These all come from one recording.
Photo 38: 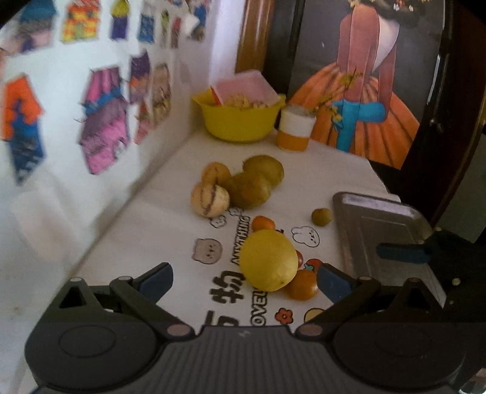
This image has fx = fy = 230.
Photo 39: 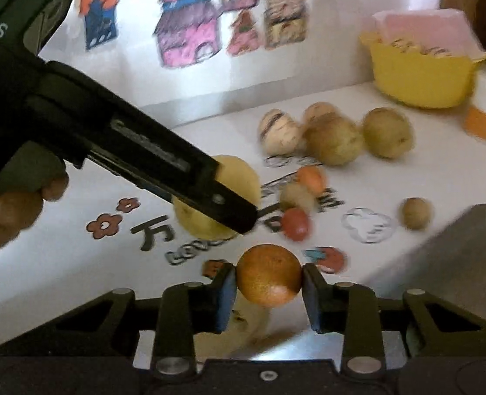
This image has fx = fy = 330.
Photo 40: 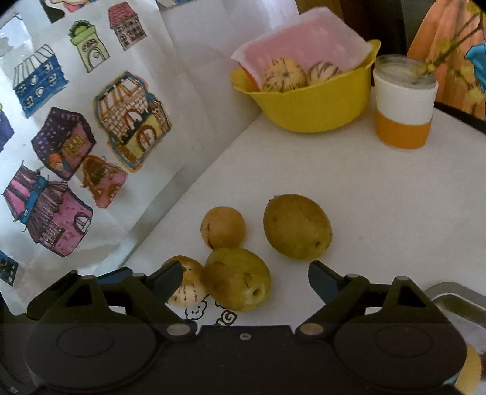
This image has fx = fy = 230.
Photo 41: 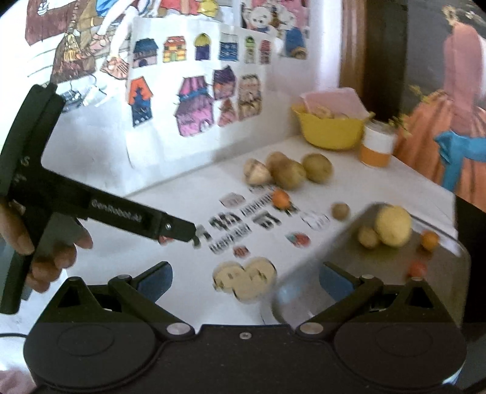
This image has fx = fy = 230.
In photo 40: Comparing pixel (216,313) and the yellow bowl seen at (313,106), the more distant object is the yellow bowl seen at (313,106).
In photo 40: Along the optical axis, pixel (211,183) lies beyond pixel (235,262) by 14.2 cm.
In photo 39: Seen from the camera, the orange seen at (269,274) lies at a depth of 13.2 cm.
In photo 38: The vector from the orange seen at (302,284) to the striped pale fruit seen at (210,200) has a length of 14.2 cm.
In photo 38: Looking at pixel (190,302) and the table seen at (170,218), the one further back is the table seen at (170,218).
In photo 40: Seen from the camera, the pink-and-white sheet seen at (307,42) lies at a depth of 22.6 cm.
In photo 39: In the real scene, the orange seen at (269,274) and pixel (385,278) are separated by 10.7 cm, point to point.
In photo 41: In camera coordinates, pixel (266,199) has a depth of 36.7 cm.
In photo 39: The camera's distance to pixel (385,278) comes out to 19.6 cm.
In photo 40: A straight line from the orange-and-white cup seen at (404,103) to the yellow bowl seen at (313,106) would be 10.8 cm long.
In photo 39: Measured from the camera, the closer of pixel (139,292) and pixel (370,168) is pixel (139,292).
